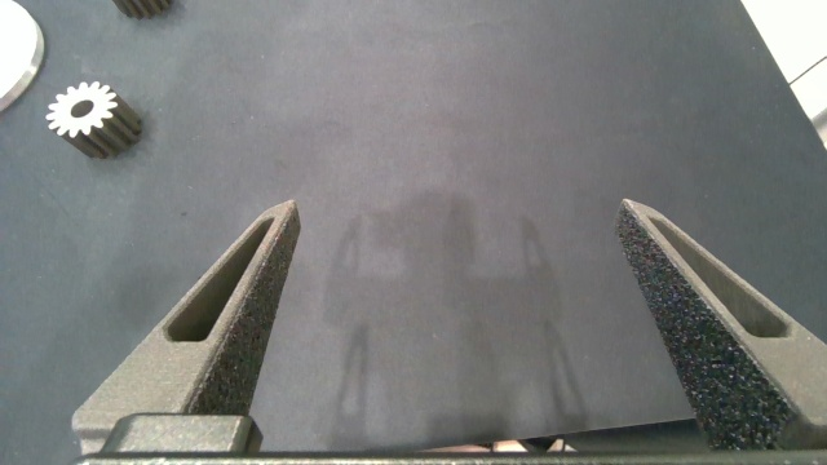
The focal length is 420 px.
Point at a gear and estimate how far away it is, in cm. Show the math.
Location: (93, 118)
Edge pixels: (71, 144), (118, 97)
Size in the image = sqrt((118 - 71)^2 + (144 - 97)^2) = 66 px
Real size ≈ 4.0 cm
Depth = focal length * real size / size in the image = 420 * 4.0 / 66 = 25.5 cm
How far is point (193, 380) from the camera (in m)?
0.069
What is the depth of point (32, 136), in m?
0.284
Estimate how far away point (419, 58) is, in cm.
30.0
